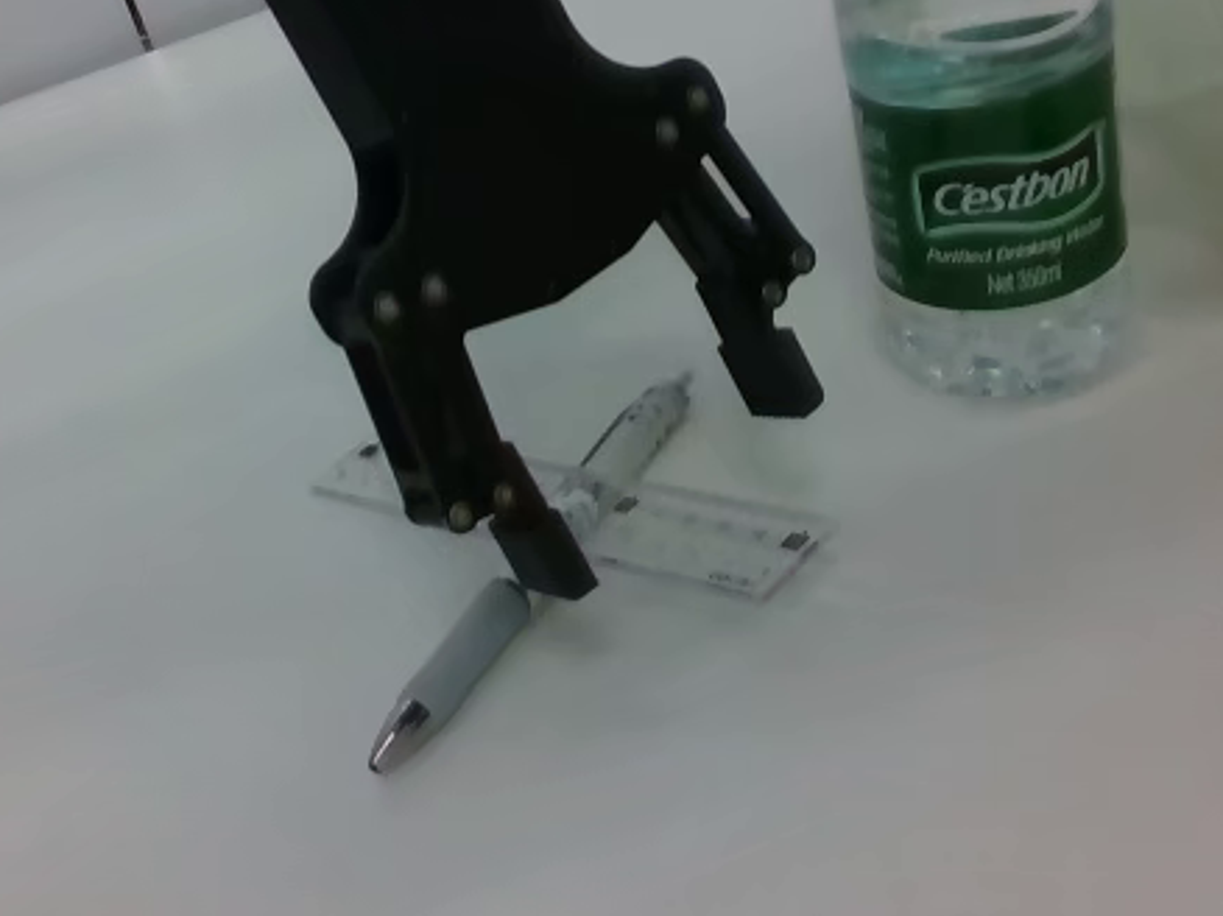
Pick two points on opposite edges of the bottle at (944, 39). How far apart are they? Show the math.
Real size ≈ 5.7 cm
Edges: (842, 46), (1113, 30)
Size in the image = √((1113 - 842)² + (46 - 30)²) = 271 px
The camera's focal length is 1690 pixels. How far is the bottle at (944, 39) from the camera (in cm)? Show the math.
Depth = focal length · real size / size in the image = 1690 · 5.7 / 271 = 35.5 cm
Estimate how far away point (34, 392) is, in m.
0.548
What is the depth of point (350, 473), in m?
0.458
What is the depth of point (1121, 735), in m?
0.314
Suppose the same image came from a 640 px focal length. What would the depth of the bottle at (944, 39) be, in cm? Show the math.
Depth = focal length · real size / size in the image = 640 · 5.7 / 271 = 13.5 cm
